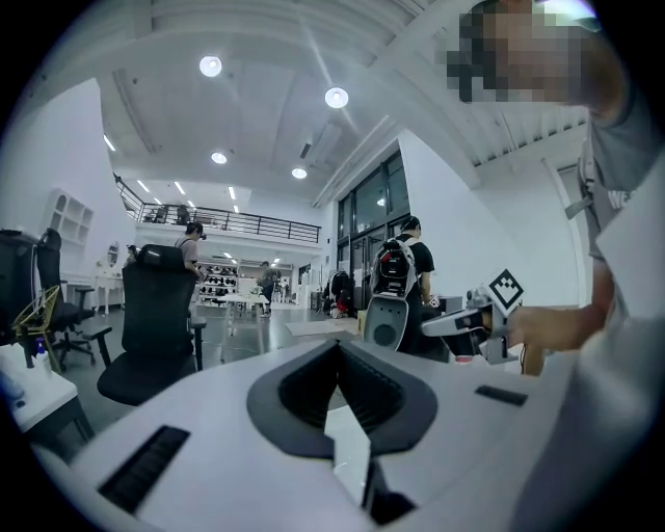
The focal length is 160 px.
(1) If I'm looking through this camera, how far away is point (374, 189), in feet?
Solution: 14.8 ft
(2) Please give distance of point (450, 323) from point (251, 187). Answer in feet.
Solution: 23.8 ft
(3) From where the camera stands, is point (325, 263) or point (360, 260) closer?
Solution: Point (360, 260)
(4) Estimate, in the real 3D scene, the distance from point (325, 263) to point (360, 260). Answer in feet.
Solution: 5.6 ft
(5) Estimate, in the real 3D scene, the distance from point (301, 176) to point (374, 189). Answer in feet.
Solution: 8.7 ft
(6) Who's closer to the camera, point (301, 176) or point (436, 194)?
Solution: Point (436, 194)
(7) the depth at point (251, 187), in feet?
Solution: 18.3 ft
